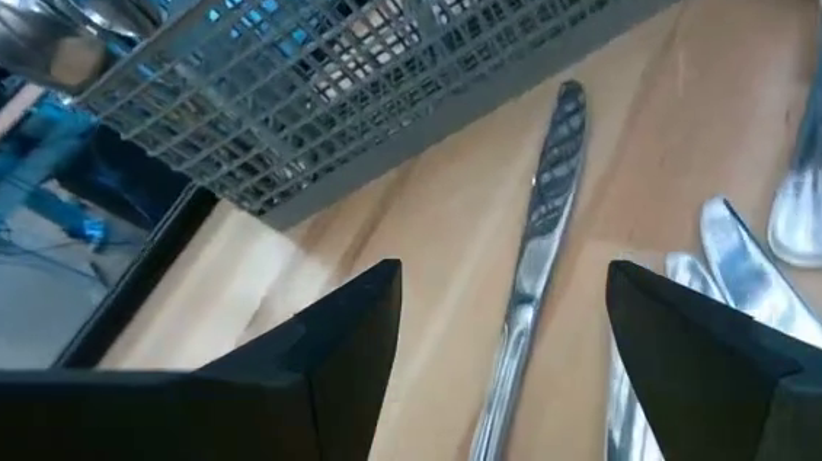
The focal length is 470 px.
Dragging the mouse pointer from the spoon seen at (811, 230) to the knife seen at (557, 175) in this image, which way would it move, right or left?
left
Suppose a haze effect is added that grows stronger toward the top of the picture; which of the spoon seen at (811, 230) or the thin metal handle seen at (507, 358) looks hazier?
the spoon
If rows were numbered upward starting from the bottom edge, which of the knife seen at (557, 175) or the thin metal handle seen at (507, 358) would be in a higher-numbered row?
the knife
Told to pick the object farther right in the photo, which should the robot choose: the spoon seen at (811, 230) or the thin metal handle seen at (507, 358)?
the spoon
